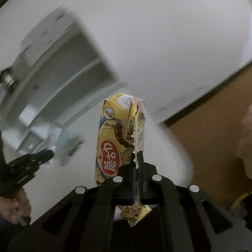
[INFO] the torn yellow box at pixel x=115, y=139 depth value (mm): 129
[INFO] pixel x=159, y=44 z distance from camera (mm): 569
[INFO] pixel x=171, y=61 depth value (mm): 658
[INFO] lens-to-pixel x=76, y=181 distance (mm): 252
